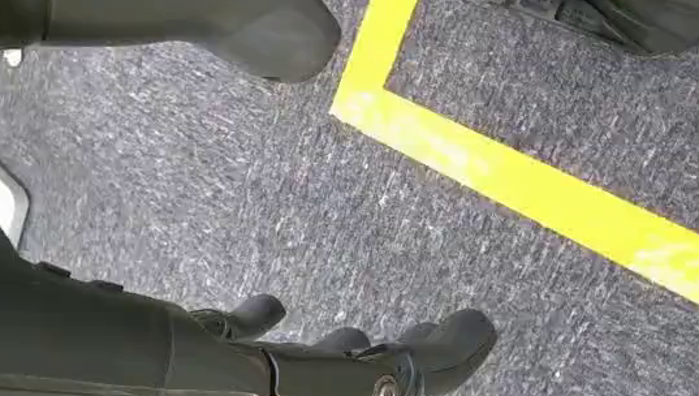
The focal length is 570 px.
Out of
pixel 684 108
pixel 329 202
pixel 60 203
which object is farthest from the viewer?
pixel 60 203

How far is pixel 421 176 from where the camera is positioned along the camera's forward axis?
2.345 feet

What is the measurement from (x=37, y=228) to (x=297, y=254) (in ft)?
2.097

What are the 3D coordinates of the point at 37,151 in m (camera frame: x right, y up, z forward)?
(-0.623, 0.093, 1.109)

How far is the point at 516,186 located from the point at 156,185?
0.598 meters

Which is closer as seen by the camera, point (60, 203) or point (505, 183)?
point (505, 183)

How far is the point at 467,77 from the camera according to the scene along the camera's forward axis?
67.2cm

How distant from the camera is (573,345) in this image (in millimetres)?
644

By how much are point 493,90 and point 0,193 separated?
1.020m

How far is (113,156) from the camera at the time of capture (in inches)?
39.33

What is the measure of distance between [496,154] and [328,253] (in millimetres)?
275

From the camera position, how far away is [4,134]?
1.160 metres

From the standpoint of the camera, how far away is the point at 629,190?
59.8 cm

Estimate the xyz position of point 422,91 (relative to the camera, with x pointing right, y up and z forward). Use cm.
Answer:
(9.1, 13.3, 70.3)

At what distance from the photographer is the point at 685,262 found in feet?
1.898

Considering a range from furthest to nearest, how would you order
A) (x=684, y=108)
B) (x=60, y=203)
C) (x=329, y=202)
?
1. (x=60, y=203)
2. (x=329, y=202)
3. (x=684, y=108)

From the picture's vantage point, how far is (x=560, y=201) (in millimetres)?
634

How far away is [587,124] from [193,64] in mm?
593

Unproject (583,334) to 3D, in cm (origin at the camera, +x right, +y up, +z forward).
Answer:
(26.4, -15.3, 63.8)

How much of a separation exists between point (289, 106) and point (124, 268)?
0.465m

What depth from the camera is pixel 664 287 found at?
1.942 ft

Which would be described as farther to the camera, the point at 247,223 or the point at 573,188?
the point at 247,223
